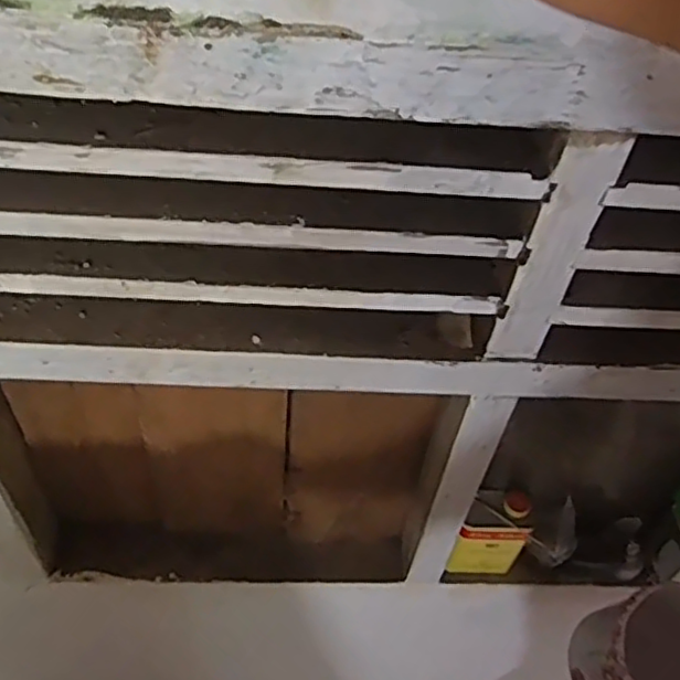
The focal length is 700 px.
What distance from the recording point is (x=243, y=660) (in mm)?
2292

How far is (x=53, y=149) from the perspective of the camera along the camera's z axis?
0.533m

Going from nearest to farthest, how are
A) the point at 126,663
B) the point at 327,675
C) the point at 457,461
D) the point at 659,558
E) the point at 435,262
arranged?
the point at 435,262 < the point at 457,461 < the point at 659,558 < the point at 126,663 < the point at 327,675

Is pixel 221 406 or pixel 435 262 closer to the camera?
pixel 435 262

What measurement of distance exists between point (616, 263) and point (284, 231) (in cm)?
29.6

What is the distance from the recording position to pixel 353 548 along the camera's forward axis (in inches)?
46.11

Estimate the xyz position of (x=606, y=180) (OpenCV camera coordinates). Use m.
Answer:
(0.210, -0.125, 0.559)

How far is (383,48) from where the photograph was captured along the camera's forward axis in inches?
18.46

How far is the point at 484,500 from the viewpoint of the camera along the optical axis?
1.060 meters

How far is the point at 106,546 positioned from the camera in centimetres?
107.3

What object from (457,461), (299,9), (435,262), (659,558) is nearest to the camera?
(299,9)

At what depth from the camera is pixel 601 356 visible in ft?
2.358

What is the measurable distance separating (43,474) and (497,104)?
0.817m

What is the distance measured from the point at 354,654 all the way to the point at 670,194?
191.5cm

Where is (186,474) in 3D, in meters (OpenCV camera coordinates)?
(-0.233, 0.204, 1.054)

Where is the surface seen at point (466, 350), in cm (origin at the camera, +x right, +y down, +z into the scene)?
(12.9, 1.1, 71.6)

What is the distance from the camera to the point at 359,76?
483 millimetres

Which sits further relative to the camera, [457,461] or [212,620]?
[212,620]

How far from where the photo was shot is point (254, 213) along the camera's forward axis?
0.596 m

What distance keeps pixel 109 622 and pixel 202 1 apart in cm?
196.9

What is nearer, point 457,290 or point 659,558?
point 457,290

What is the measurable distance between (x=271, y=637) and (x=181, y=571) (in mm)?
1354

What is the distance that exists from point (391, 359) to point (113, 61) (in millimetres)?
369
